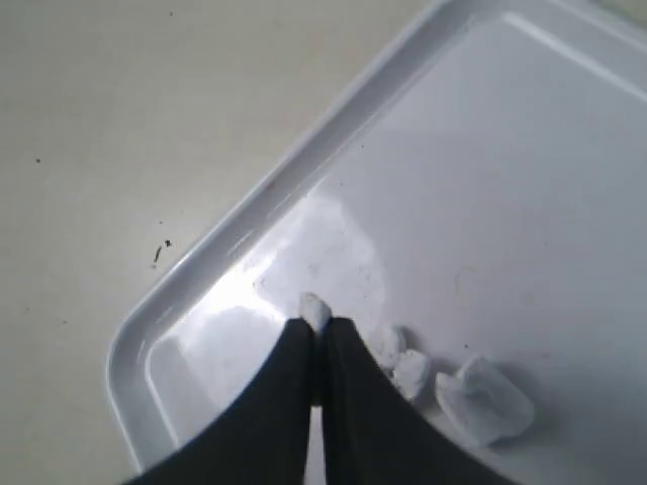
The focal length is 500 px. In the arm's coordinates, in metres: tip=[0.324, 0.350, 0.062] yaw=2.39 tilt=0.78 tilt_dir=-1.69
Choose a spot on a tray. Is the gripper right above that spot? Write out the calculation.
Tray: at (461, 204)
Where the gripper would land: (405, 352)
Error right in the picture ≈ 0.020 m
Error up in the picture ≈ 0.054 m
Picture right, in the arm's axes = (cos(yaw), sin(yaw)) = (cos(2.39), sin(2.39)) = (-0.731, 0.683)
Picture up, in the arm's axes = (-sin(yaw), cos(yaw)) = (-0.683, -0.731)
Move = error right · picture right + error up · picture up = 0.020 · (-0.731, 0.683) + 0.054 · (-0.683, -0.731) = (-0.052, -0.026) m
Goal = tip + move = (0.324, 0.350) + (-0.052, -0.026) = (0.272, 0.324) m
Length of the move = √((-0.052)² + (-0.026)²) = 0.058 m
Lined up (within 0.02 m)? 0.058 ≥ 0.02, so no
